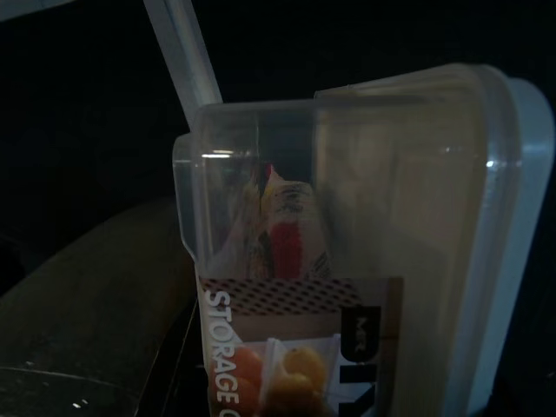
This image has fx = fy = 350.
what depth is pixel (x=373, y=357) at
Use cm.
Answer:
6.2 centimeters
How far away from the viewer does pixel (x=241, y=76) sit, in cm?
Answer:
59.2 centimeters
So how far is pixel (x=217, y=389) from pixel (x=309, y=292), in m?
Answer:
0.026 meters
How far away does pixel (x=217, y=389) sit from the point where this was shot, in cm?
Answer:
6.5 centimeters
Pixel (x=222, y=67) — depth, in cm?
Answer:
59.0 centimeters
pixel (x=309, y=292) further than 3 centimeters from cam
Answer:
yes
